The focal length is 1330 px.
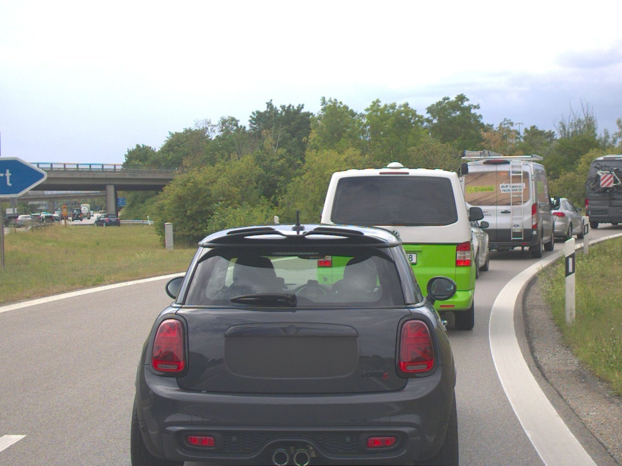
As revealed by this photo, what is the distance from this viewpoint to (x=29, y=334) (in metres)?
15.6

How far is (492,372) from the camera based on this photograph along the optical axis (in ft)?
40.2

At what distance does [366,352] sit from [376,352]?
51 millimetres

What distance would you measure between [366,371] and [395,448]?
16.3 inches

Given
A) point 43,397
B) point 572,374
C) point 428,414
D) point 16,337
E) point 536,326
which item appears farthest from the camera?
point 536,326

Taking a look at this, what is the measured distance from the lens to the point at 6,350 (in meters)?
14.0

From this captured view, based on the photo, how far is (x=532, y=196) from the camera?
32305mm

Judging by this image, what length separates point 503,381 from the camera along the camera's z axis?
11.7 meters

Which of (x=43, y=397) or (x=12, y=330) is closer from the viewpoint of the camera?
(x=43, y=397)

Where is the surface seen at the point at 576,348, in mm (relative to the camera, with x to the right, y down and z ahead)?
(2894, 1245, 14465)

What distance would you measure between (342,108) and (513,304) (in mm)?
58419

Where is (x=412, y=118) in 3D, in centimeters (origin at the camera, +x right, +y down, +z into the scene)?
(594, -669, 7803)

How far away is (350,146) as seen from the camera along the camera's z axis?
76086 millimetres

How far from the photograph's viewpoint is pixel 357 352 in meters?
6.72

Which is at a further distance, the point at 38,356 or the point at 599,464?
the point at 38,356

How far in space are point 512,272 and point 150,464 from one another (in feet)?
70.2

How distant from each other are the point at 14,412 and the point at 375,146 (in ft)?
222

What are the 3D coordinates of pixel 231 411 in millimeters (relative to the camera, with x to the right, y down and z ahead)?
(-403, 905, 6780)

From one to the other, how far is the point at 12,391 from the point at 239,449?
4.88 m

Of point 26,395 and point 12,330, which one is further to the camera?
point 12,330

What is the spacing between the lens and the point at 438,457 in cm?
671

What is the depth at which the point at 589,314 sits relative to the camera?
1732 cm

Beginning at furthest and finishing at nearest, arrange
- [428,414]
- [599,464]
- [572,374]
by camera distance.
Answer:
[572,374], [599,464], [428,414]
